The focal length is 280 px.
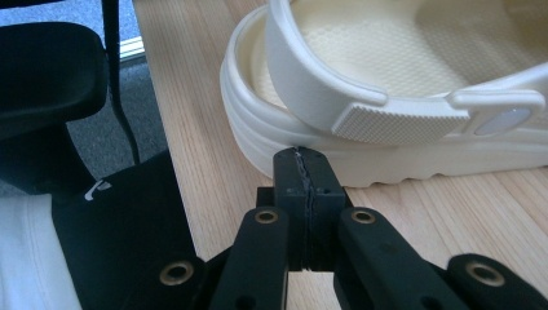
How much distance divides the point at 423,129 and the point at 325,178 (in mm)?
38

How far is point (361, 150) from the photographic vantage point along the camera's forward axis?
96 millimetres

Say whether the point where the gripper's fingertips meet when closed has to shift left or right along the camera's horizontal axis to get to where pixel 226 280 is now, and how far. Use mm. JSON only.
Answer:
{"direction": "left", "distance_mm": 17}

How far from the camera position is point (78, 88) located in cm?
19.1

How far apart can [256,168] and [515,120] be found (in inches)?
4.23

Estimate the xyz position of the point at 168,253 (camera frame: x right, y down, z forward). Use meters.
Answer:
(-0.069, 0.065, 0.185)

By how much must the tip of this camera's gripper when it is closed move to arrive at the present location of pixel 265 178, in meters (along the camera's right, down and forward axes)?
(-0.013, 0.006, 0.033)

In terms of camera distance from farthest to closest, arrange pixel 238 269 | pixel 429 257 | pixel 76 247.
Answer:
pixel 76 247, pixel 429 257, pixel 238 269

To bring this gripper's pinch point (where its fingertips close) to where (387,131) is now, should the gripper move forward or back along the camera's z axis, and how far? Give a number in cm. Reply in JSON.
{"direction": "back", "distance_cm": 1.9}

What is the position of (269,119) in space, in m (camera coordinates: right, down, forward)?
(-0.001, -0.012, 0.095)

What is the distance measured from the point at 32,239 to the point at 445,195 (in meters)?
0.261

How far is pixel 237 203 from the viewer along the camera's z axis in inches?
5.50

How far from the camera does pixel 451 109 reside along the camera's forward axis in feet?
0.286

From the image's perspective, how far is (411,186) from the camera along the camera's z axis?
0.142 metres

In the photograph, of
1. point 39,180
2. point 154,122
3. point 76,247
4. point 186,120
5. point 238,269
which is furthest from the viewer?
point 154,122

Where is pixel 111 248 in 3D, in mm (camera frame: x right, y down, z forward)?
(-109, 63, 188)

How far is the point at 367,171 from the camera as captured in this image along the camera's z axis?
12.0cm

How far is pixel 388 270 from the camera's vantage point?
2.11 inches

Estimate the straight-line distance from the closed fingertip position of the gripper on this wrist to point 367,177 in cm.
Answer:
4.2

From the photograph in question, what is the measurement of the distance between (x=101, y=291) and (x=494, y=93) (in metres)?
0.223

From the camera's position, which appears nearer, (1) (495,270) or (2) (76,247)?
(1) (495,270)

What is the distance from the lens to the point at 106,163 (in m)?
0.794

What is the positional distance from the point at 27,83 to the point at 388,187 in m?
0.236

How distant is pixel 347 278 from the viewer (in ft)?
0.229

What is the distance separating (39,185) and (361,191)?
0.316 metres

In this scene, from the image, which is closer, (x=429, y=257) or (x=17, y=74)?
(x=429, y=257)

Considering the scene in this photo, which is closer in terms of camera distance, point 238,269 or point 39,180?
point 238,269
